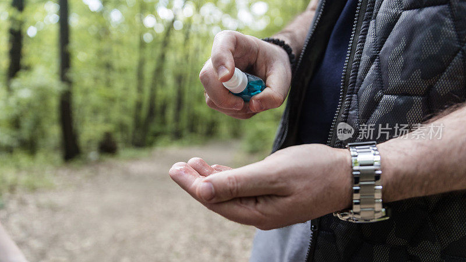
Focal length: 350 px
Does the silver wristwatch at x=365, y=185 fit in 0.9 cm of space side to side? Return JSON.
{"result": false}

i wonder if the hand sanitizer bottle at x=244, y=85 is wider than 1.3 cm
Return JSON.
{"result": true}

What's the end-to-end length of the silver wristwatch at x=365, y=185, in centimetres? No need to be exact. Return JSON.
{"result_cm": 6}

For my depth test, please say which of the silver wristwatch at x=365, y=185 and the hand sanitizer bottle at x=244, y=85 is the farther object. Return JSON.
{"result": "hand sanitizer bottle"}

